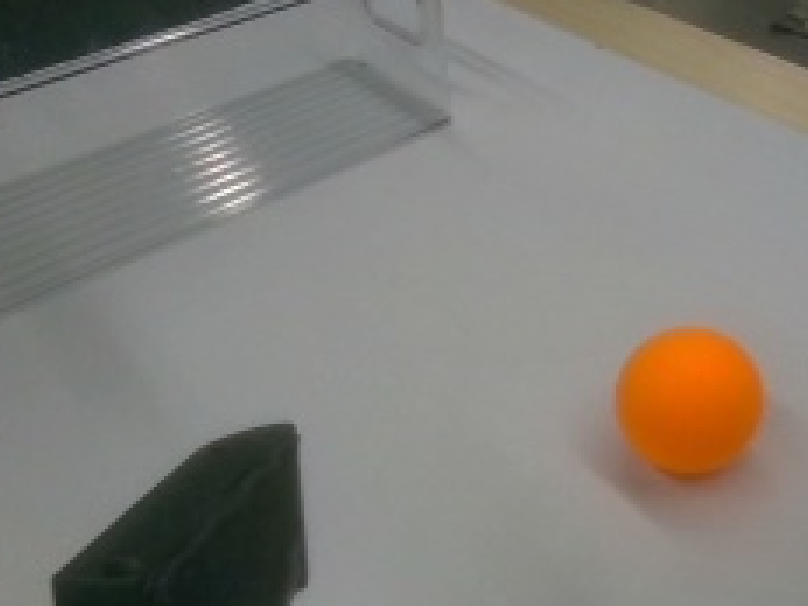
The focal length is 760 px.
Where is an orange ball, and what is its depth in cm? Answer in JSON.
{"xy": [687, 394], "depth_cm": 19.9}
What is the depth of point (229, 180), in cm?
32.8
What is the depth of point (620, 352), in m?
0.256
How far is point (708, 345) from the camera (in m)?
0.202
